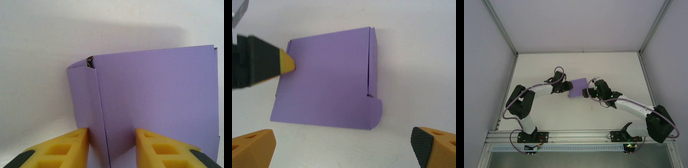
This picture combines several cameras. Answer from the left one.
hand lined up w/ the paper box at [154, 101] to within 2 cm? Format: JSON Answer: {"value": false}
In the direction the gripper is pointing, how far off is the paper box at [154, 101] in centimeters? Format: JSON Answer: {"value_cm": 0.8}
